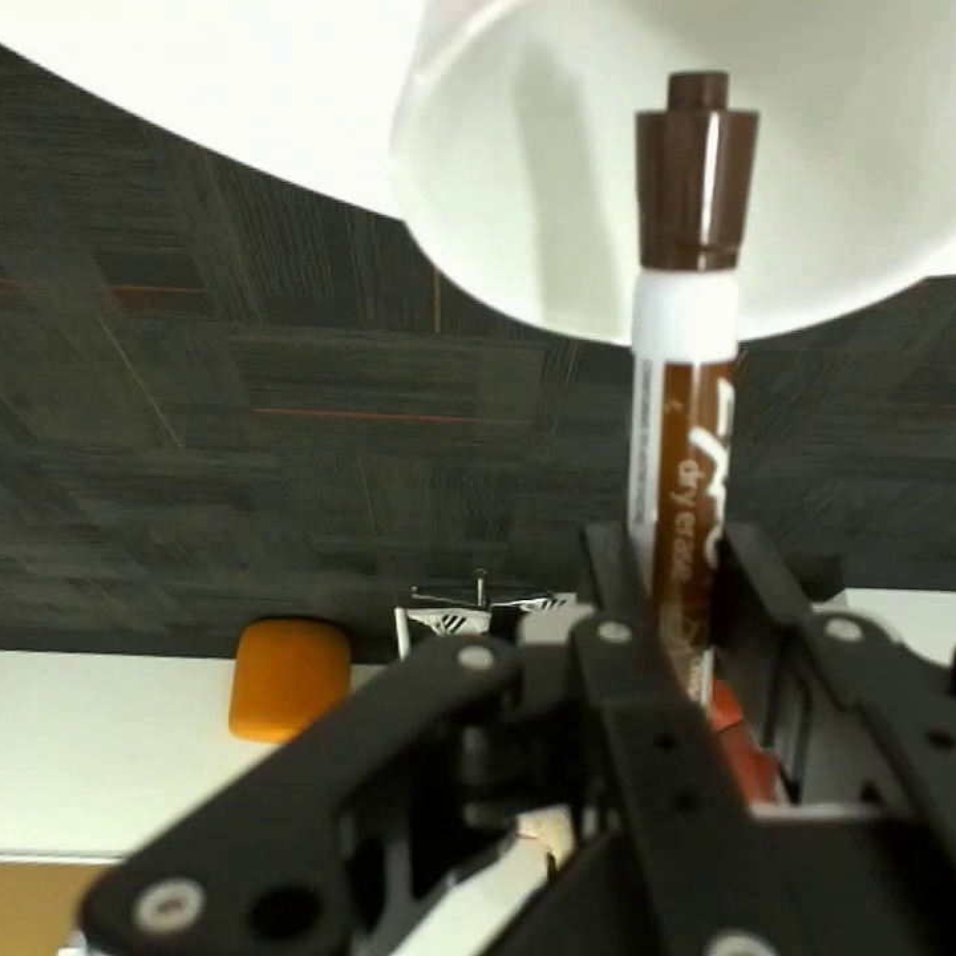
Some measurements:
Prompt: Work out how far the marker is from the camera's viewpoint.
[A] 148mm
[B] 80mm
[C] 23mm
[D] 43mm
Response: A

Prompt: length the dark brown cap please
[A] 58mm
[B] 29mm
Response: B

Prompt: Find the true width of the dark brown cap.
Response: 18mm

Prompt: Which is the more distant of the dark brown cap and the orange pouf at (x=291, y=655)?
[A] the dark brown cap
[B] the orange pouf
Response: B

